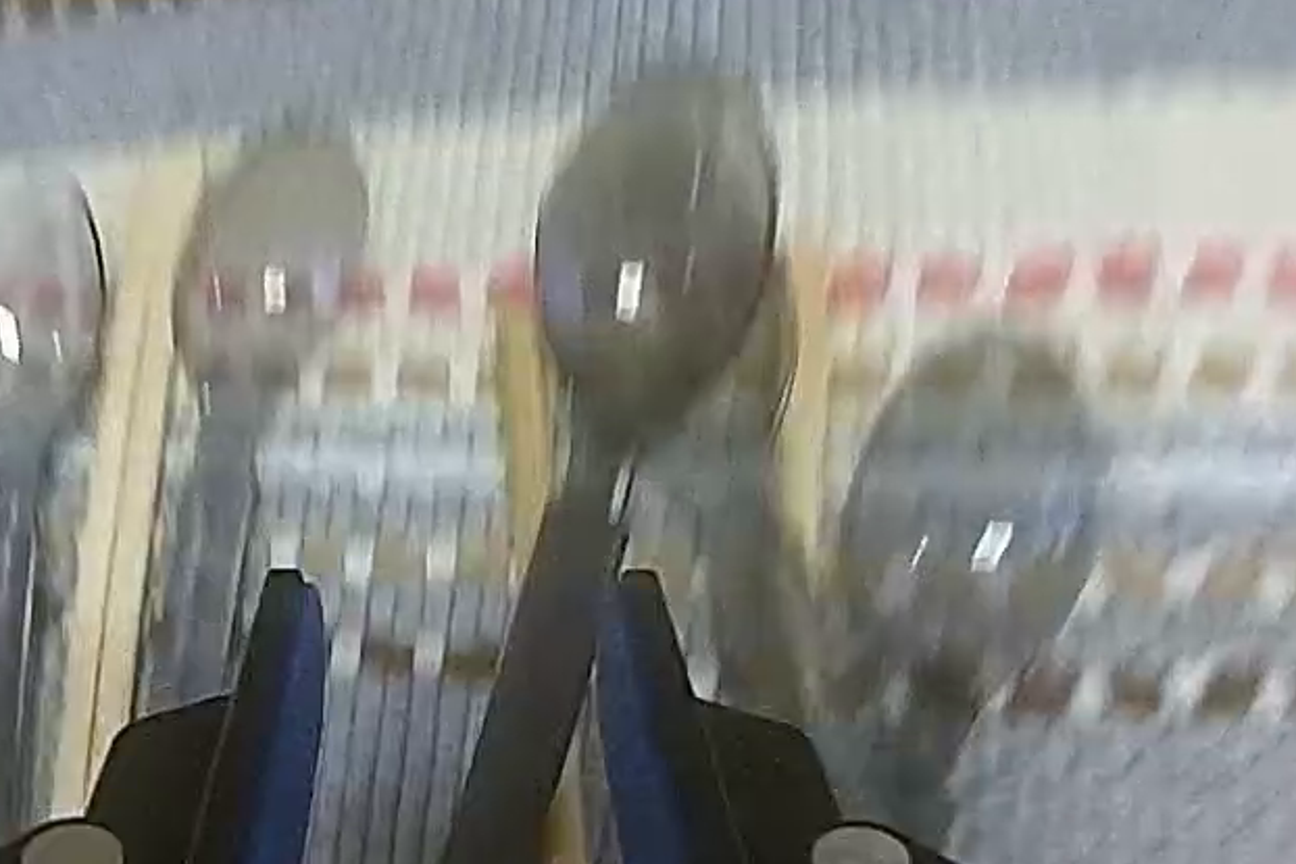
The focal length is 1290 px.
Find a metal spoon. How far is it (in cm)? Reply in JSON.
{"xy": [280, 230], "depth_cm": 21.5}
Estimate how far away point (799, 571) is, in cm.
16.4
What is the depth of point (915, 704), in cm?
15.2
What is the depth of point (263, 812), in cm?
8.9
